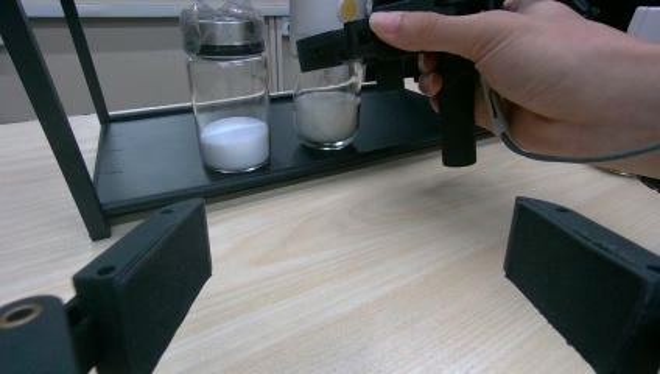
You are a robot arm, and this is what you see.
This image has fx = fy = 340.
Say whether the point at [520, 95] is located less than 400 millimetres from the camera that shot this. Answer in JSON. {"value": true}
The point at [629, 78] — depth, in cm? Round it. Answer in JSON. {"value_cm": 15}
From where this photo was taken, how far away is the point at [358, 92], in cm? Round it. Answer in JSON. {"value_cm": 29}
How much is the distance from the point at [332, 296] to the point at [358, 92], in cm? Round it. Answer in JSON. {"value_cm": 18}
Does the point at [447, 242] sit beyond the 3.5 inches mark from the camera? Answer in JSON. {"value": true}
